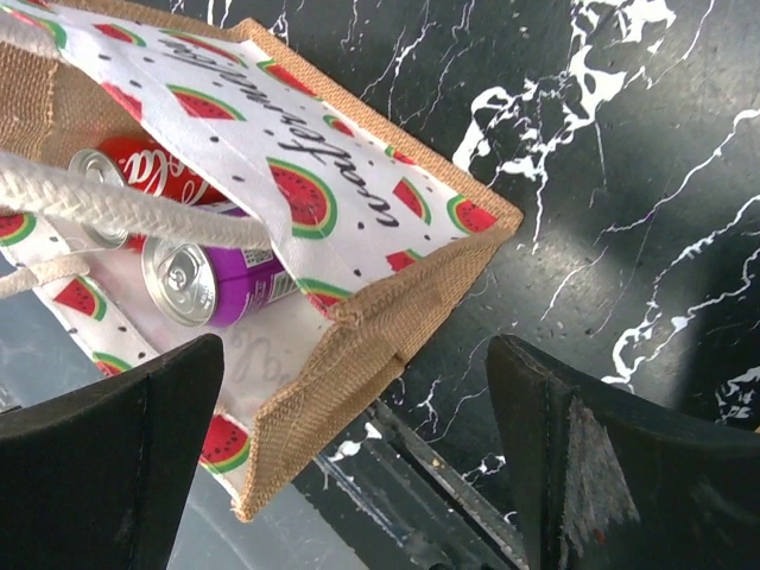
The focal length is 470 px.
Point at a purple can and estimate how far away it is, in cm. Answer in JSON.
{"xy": [198, 285], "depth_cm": 22.9}
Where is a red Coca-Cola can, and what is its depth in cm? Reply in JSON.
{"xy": [135, 163], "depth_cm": 23.9}
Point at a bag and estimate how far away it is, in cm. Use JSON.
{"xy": [325, 362], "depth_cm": 17.0}
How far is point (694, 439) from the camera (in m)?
0.06
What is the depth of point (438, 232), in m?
0.23
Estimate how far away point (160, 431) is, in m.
0.10
